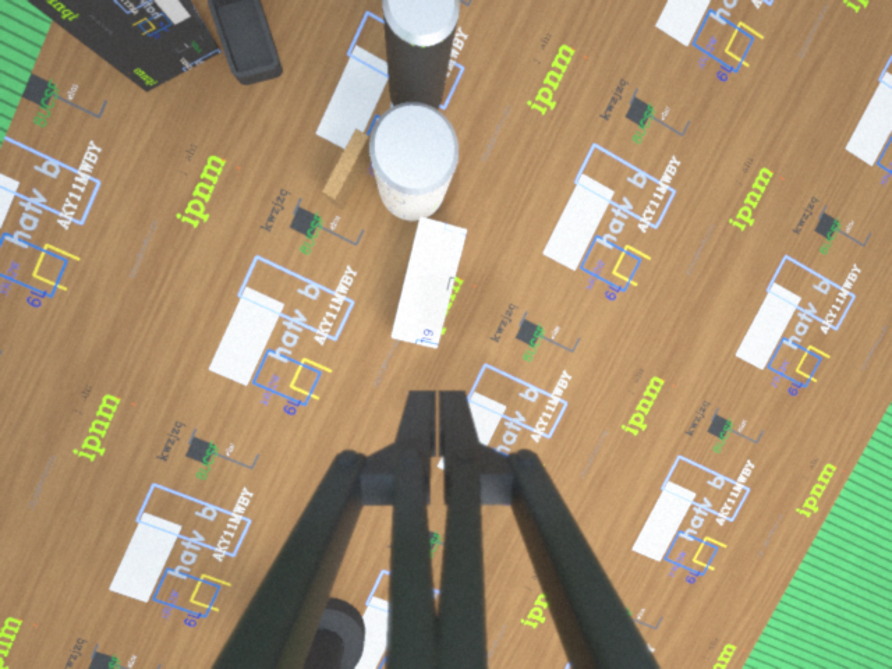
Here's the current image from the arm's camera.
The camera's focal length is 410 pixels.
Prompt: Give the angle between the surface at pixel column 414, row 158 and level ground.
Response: 0 deg

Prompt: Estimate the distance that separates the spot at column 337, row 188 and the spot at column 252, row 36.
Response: 6.9 inches

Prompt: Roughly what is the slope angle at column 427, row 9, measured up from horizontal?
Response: 0 deg

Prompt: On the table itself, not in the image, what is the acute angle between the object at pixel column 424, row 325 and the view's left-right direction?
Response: 76 deg

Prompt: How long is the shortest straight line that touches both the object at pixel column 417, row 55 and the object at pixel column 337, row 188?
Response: 1.8 inches

